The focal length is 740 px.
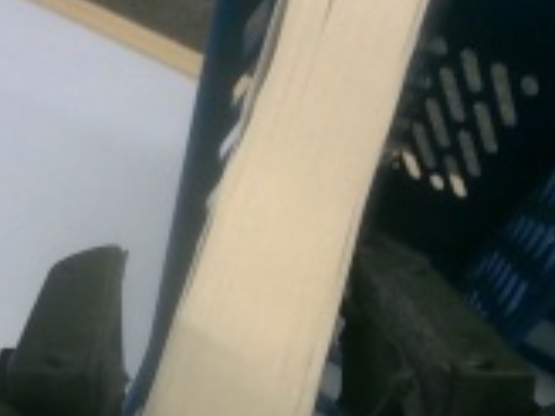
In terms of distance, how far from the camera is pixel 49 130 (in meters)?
0.390

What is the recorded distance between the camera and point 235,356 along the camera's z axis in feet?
0.294

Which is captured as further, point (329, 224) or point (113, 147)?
point (113, 147)

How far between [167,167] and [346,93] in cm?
29.3

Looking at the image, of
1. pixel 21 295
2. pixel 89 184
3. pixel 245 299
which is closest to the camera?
pixel 245 299

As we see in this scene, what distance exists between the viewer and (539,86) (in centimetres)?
26.2

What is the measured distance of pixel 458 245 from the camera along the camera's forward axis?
1.173 feet

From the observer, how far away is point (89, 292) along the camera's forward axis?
0.286 ft

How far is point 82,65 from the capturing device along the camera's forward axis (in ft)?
1.339

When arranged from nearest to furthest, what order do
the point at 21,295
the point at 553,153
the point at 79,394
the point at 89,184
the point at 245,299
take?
the point at 79,394, the point at 245,299, the point at 553,153, the point at 21,295, the point at 89,184

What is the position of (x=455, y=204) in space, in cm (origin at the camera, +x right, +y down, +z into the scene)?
(7.6, -0.1, 33.6)

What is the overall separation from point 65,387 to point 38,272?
0.996 feet

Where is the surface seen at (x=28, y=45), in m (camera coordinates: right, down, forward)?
(-0.142, -0.093, 0.411)

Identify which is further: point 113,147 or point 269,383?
point 113,147

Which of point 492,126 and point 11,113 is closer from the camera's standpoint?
point 492,126

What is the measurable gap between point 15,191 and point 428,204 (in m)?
0.206

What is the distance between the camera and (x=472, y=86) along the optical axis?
275mm

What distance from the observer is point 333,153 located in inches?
3.89

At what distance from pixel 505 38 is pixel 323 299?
185 mm

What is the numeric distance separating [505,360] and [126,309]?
0.962 ft

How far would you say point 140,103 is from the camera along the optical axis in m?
0.401

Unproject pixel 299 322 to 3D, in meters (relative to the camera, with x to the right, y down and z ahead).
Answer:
(0.002, 0.014, 0.092)

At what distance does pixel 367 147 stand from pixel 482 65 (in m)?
0.181
